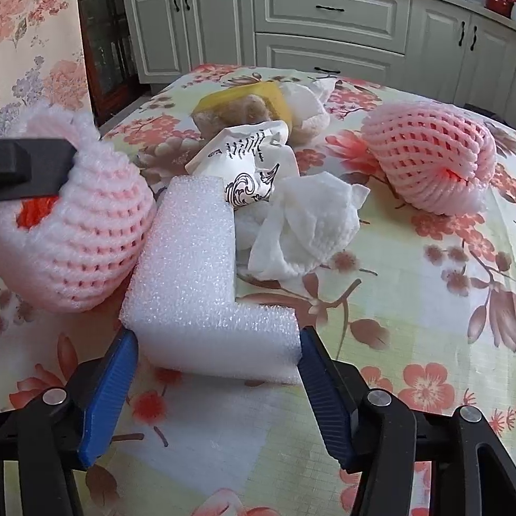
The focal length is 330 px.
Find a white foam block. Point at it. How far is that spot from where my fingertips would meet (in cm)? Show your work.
Where the fingertips would meet: at (219, 343), depth ≈ 12.9 cm
White foam block: at (181, 309), depth ≈ 10.9 cm
Ahead = object depth - fingertip depth = 10.9 - 12.9 = -2.0 cm
Right of the fingertips ≈ -1.3 cm
Down from the fingertips ≈ -1.8 cm
Distance = sqrt(ahead^2 + right^2 + down^2) = sqrt((-2.0)^2 + (-1.3)^2 + (-1.8)^2) = 3.0 cm
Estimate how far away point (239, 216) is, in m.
0.17
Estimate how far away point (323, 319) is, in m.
0.16
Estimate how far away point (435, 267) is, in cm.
16.6
